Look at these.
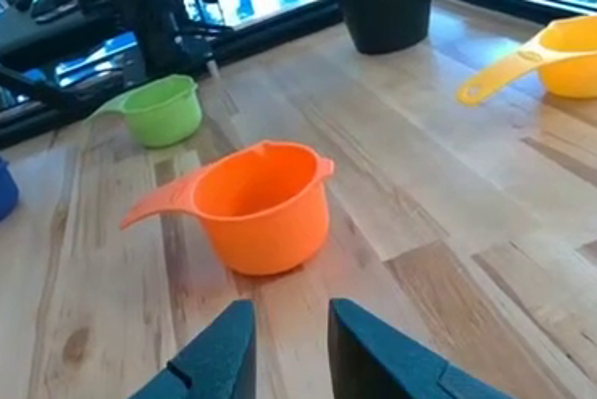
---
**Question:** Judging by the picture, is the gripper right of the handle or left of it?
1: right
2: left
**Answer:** 2

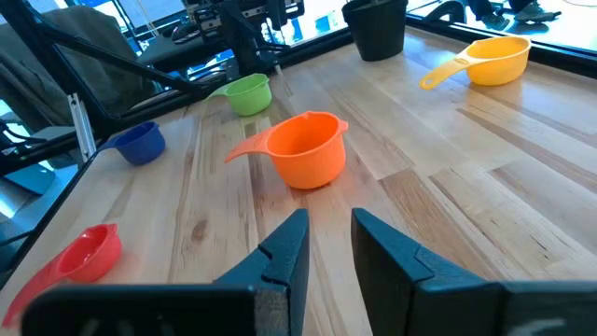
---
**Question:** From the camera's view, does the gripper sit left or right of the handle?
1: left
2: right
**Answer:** 1

